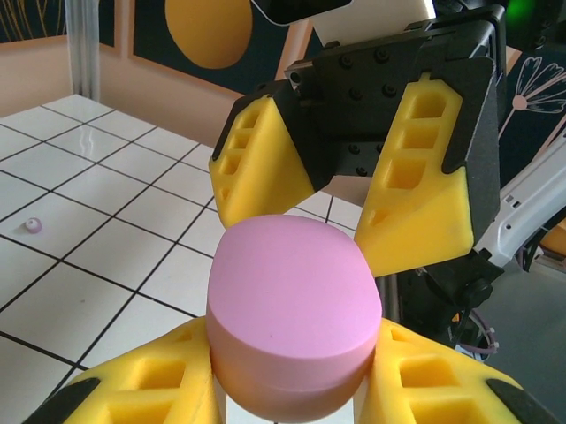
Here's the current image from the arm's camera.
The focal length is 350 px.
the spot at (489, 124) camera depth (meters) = 0.105
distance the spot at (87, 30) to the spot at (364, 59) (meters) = 0.779
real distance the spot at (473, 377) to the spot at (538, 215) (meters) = 0.413
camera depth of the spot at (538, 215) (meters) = 0.387
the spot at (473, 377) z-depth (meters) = 0.062
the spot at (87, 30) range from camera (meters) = 0.711
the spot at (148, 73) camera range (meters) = 0.750
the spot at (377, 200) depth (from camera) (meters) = 0.106
